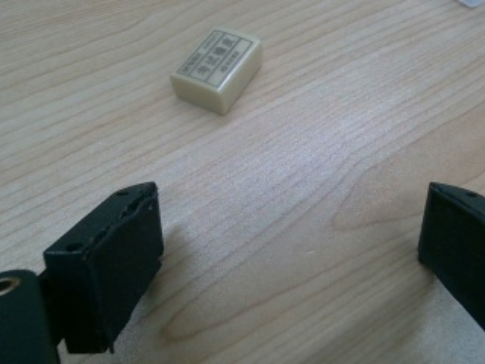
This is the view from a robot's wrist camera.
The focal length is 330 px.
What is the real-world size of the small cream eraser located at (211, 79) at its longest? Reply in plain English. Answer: 3.4 centimeters.
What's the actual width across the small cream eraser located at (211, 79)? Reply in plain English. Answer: roughly 2.3 centimeters
